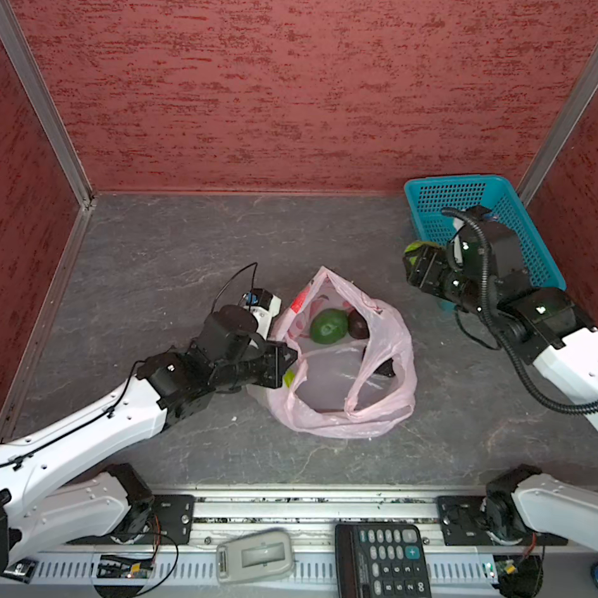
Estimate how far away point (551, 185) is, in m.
1.180
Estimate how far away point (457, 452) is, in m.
0.832
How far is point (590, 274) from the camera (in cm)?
100.8
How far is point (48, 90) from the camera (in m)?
1.031
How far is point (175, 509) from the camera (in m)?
0.757
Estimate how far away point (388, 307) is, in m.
0.798
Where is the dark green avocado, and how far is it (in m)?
(328, 326), 0.927 m
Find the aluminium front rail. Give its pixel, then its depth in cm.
(311, 519), 76.8 cm
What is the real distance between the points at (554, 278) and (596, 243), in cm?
14.3
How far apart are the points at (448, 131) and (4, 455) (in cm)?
105.9
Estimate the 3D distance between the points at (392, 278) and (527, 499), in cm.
52.8
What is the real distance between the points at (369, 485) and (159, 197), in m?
0.852
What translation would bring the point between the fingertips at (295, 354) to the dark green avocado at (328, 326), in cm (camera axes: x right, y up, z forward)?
7.1, 2.0, 14.3
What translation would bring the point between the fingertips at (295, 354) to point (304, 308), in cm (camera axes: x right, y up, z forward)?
1.4, 8.1, -1.9
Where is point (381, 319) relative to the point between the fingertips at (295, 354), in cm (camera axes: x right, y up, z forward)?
14.9, 5.7, 0.6
